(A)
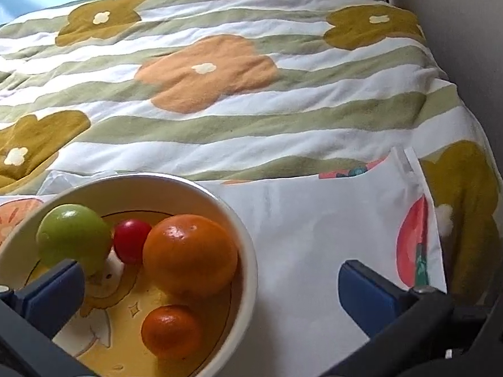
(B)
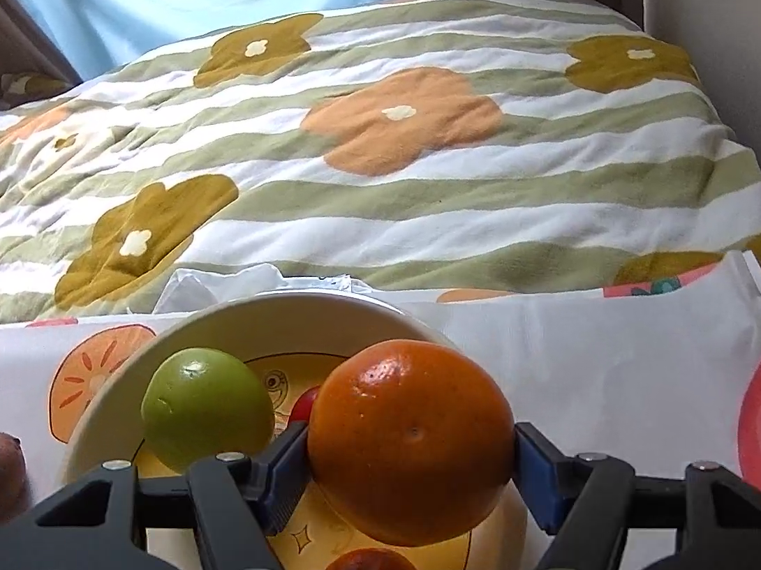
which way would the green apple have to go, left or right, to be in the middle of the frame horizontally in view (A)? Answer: right
